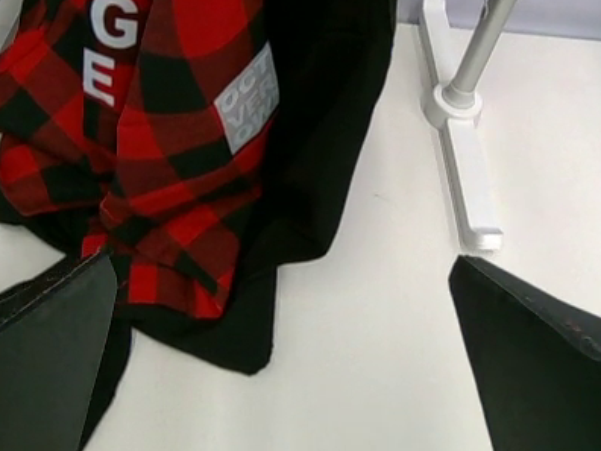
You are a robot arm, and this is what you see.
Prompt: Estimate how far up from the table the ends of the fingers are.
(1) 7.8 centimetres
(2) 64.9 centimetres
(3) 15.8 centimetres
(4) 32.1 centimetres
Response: (4)

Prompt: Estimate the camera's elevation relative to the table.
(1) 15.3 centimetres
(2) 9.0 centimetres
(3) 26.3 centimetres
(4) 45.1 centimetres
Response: (4)

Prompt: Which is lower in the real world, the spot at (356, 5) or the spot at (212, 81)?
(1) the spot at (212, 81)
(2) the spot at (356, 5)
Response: (1)

